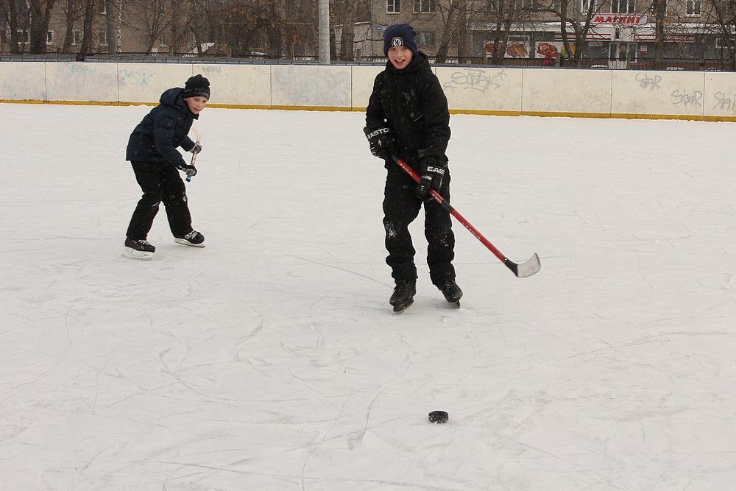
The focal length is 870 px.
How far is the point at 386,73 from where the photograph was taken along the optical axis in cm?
398

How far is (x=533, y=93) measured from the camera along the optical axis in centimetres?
1465

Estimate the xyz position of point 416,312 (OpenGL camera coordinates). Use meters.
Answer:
(0.23, -0.31, -4.08)

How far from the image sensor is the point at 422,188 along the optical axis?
3863mm

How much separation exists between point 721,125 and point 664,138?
98.4 inches

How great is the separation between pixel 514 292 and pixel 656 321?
0.77 metres

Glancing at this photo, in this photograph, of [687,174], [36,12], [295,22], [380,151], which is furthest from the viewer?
[295,22]

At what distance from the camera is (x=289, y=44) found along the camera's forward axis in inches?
1355

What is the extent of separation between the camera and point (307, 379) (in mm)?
3166

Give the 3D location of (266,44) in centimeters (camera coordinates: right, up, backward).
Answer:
(-403, 801, -3488)

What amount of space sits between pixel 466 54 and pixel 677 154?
1233 inches

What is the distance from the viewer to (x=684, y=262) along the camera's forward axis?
499cm

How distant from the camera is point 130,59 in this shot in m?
16.2

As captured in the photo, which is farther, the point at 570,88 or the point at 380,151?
the point at 570,88

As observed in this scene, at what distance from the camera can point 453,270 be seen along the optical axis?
4.12 m

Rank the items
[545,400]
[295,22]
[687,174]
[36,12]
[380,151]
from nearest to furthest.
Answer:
[545,400]
[380,151]
[687,174]
[36,12]
[295,22]

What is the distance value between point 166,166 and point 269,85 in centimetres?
1049

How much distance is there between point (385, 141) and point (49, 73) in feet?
43.8

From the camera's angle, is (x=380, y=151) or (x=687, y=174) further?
(x=687, y=174)

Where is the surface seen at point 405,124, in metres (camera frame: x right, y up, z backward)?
(0.17, 0.55, -4.00)

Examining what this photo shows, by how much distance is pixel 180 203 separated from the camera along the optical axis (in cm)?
534

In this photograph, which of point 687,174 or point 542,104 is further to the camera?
point 542,104

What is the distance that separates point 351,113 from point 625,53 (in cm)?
2841
